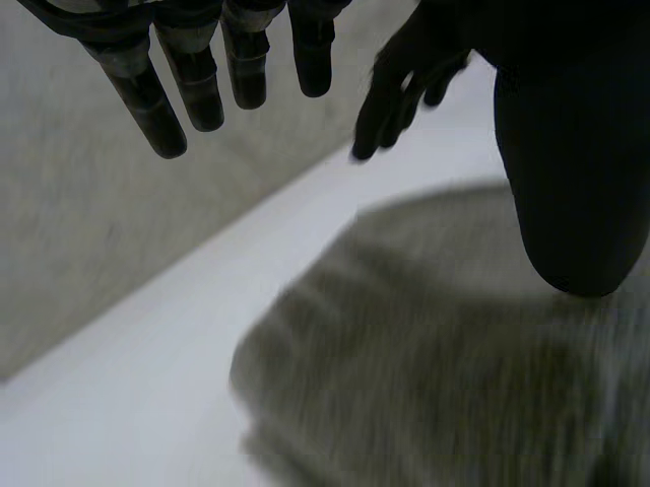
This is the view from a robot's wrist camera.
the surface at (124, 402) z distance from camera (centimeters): 37.7
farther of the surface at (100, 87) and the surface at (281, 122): surface at (281, 122)
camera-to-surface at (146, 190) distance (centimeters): 62.3
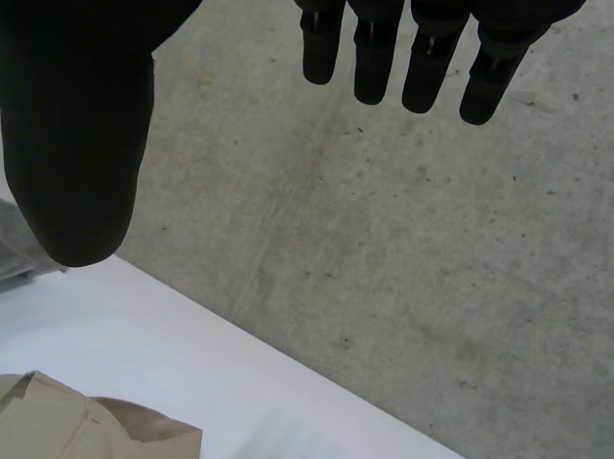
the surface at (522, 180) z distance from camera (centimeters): 61.1
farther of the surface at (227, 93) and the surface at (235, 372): surface at (227, 93)
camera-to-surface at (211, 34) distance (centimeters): 75.9
